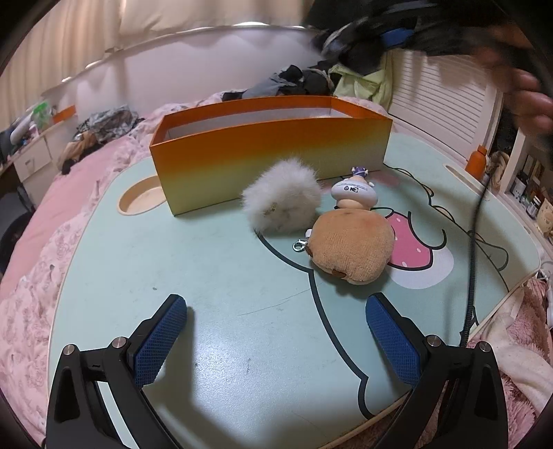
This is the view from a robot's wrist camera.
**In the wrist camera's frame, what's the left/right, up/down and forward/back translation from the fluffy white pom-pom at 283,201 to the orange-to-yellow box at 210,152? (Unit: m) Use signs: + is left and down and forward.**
(0.052, -0.039, 0.009)

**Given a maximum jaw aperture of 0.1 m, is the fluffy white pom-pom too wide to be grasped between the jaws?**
no

